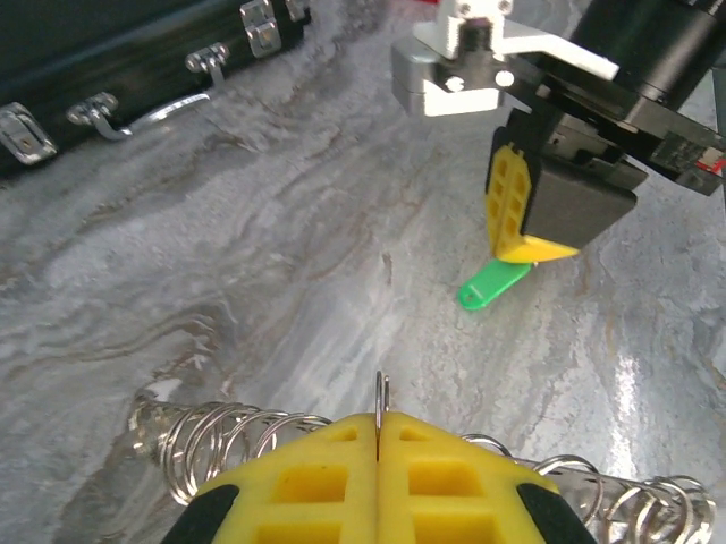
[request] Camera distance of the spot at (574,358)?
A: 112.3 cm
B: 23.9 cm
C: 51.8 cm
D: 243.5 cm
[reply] B
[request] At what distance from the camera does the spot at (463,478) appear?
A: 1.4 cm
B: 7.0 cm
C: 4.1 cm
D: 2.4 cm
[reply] B
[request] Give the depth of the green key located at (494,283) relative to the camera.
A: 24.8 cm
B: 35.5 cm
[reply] A
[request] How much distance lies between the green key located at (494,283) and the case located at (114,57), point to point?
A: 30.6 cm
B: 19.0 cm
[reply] A
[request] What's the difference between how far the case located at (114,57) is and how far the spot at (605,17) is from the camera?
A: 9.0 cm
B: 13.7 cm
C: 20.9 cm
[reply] B
